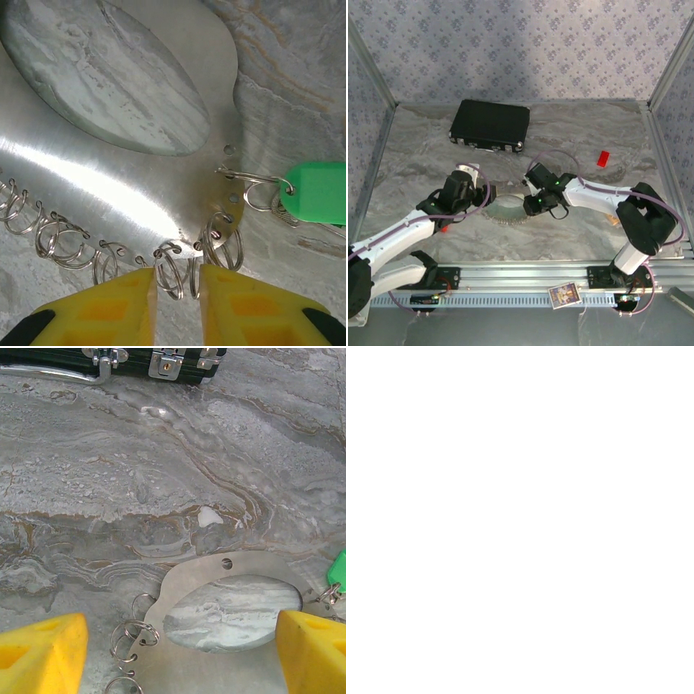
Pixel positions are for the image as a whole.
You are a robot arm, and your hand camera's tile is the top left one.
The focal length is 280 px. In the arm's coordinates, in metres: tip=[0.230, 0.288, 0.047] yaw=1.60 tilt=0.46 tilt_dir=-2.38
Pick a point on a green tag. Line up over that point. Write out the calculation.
Green tag: pixel (344, 196)
Going straight down, the gripper lands at: (200, 247)
Error right in the picture ~ 0.053 m
Error up in the picture ~ 0.025 m
Picture right, in the arm's axes = (cos(yaw), sin(yaw)) = (cos(1.60), sin(1.60)) = (-0.029, 1.000)
Picture up, in the arm's axes = (-sin(yaw), cos(yaw)) = (-1.000, -0.029)
Move = error right * picture right + error up * picture up = 0.053 * (-0.029, 1.000) + 0.025 * (-1.000, -0.029) = (-0.027, 0.052) m
Target = tip + move = (0.230, 0.288) + (-0.027, 0.052) = (0.203, 0.340) m
Distance to move = sqrt((-0.027)**2 + 0.052**2) = 0.059 m
Lined up to begin with (within 0.02 m)? 0.059 >= 0.02, so no
